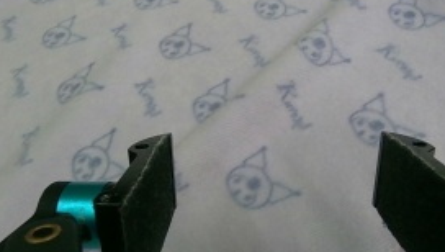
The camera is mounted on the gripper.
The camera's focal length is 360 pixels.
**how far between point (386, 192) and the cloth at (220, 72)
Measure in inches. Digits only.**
4.7

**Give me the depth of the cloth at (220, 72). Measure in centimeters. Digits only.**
19.2

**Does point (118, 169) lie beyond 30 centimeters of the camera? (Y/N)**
N.

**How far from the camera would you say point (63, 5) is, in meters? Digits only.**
0.255

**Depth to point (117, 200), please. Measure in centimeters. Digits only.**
7.0

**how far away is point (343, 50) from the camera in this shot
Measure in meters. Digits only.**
0.189

